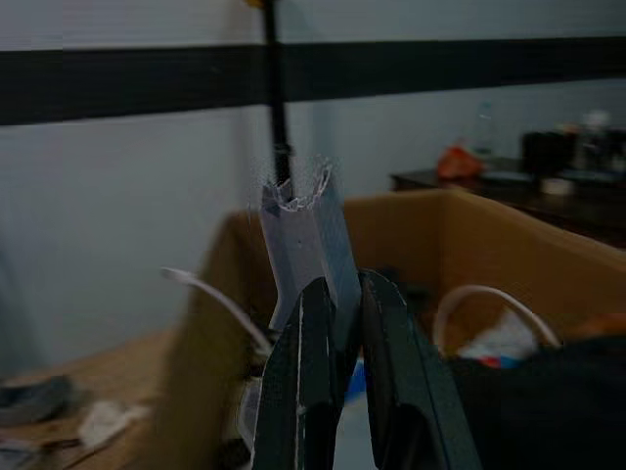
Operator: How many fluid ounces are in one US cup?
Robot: 8 fluid ounces
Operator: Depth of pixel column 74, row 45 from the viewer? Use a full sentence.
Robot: The distance between the camera and pixel column 74, row 45 comes out to 31.5in.
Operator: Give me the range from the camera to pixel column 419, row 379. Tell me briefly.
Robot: Pixel column 419, row 379 appears at a camera distance of 2.7in.
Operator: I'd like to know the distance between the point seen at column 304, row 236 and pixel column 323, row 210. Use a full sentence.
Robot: The real-world distance between the point seen at column 304, row 236 and pixel column 323, row 210 is approximately 0.3in.
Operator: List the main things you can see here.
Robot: Gripper jaws, pale jagged piece, cardboard box, white curved cords, dark table, orange-red bag, wall with dark stripe
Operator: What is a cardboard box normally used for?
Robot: It is used for storing or carrying things.
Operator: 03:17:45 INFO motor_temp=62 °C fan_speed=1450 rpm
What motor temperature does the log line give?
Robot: 62 °C
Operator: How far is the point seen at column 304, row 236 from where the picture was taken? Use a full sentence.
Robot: The estimated depth of the point seen at column 304, row 236 from the camera is 4.1in.
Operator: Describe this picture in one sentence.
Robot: A dark gripper holds a pale, jagged-edged piece in front of an open cardboard box in a dim room, with a cluttered dark table in the background.
